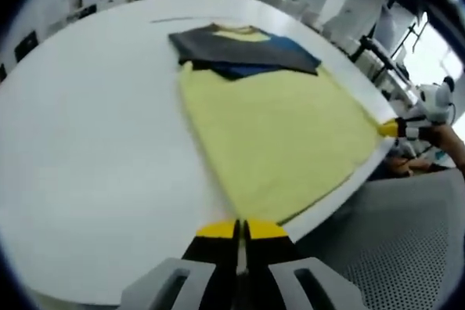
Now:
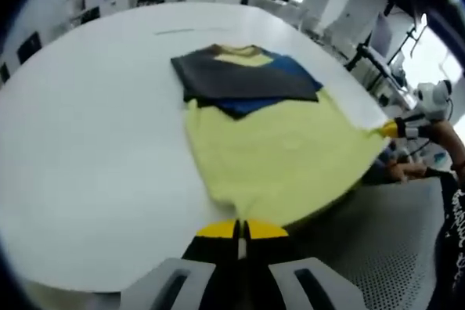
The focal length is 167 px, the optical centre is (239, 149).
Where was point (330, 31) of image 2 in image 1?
[330, 27]
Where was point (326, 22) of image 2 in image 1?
[325, 17]
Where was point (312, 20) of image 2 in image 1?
[312, 15]
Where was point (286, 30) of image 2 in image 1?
[284, 19]
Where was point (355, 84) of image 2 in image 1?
[357, 71]
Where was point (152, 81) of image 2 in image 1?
[144, 54]
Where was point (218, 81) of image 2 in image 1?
[215, 52]
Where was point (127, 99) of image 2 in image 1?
[116, 72]
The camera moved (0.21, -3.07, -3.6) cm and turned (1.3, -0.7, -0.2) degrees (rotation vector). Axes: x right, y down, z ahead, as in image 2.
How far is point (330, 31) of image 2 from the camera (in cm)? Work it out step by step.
Match in image 1: (330, 27)
Lens distortion: too large to triangulate
Depth by eye ≈ 240.6 cm
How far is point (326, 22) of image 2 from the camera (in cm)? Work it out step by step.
Match in image 1: (325, 17)
Lens distortion: too large to triangulate
Depth by eye ≈ 267.5 cm
